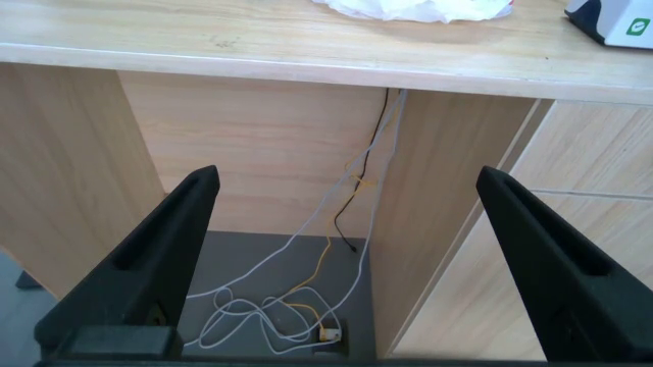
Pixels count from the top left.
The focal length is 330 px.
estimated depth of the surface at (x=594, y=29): 413 millimeters
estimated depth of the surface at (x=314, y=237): 1312 millimeters
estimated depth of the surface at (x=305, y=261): 1247 millimeters
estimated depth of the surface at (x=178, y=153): 1055 millimeters
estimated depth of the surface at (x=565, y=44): 403 millimeters
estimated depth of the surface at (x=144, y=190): 1039 millimeters
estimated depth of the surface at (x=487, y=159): 460 millimeters
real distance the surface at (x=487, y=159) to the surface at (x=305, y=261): 894 millimeters
